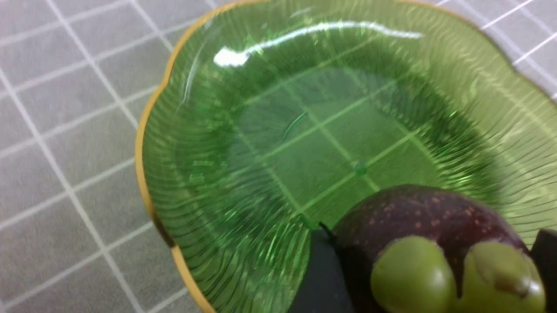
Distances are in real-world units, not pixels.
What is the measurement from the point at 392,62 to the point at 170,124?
0.510 feet

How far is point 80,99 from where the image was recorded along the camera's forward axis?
0.758 feet

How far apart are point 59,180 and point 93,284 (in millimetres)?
59

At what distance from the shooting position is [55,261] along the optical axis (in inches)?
7.31

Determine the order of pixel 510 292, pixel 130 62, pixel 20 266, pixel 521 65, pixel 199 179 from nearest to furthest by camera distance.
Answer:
1. pixel 510 292
2. pixel 20 266
3. pixel 199 179
4. pixel 130 62
5. pixel 521 65

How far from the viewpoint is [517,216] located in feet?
0.72

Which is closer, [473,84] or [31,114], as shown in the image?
[31,114]

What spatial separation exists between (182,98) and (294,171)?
78mm

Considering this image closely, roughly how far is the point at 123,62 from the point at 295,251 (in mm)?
159

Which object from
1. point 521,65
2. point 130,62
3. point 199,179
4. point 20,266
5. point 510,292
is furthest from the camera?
point 521,65

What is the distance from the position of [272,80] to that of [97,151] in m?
0.12

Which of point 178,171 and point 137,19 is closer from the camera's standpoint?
point 178,171

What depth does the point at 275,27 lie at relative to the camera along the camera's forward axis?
0.25m

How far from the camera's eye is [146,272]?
0.19 meters

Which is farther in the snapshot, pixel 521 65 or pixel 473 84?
pixel 521 65

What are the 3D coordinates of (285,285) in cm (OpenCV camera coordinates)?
(0.2, 6.4, 20.1)

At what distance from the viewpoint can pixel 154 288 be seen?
0.19 metres

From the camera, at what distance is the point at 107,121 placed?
22.7 centimetres

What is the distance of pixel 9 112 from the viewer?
0.22 metres

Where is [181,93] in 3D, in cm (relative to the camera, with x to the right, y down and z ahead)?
(-5.6, -3.8, 22.1)

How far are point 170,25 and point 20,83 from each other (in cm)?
9.9

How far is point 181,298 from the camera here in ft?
0.62

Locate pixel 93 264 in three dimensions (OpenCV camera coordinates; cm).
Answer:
(-8.9, 4.9, 18.9)
